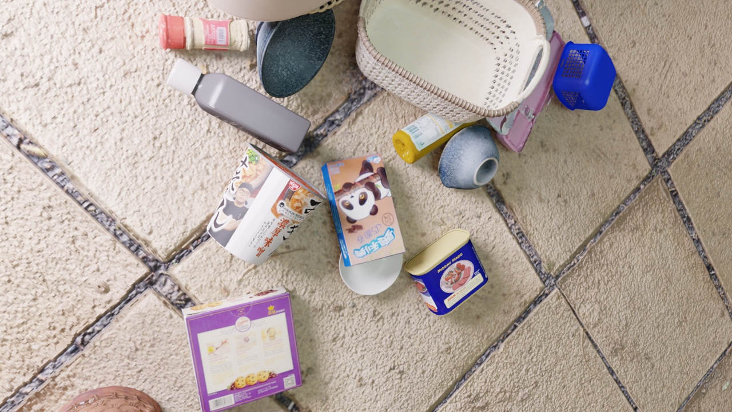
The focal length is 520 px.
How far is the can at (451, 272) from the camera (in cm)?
84.3
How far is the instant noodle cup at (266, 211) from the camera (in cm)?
68.5
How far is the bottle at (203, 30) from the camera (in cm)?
65.9
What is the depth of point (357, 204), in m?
0.744
